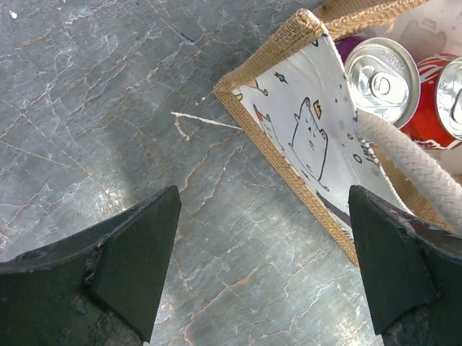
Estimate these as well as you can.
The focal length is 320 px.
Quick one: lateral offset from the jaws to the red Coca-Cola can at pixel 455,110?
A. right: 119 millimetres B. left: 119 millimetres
A
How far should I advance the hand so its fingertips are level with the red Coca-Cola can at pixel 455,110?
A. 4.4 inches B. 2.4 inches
B
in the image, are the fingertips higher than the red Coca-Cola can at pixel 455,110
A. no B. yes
A
